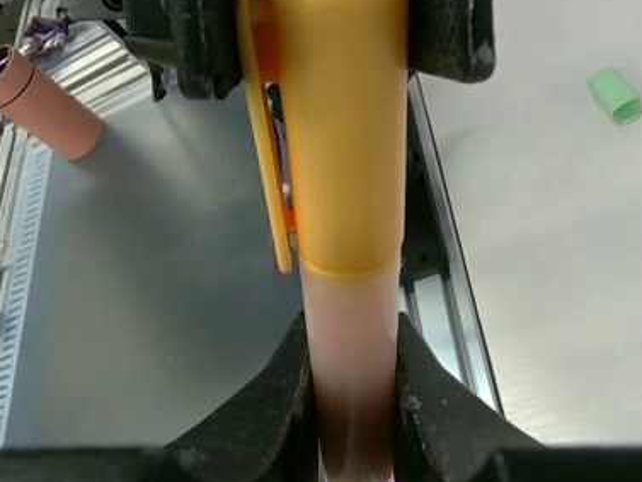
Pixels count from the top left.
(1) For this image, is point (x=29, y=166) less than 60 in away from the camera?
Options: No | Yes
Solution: Yes
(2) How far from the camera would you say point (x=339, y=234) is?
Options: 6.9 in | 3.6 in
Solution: 3.6 in
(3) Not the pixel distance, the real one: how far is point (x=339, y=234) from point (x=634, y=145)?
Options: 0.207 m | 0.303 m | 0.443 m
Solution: 0.443 m
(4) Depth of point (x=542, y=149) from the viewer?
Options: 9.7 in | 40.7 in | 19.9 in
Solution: 19.9 in
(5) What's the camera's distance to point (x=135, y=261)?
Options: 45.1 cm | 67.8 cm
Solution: 67.8 cm
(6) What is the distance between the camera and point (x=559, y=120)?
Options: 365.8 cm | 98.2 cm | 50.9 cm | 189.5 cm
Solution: 50.9 cm
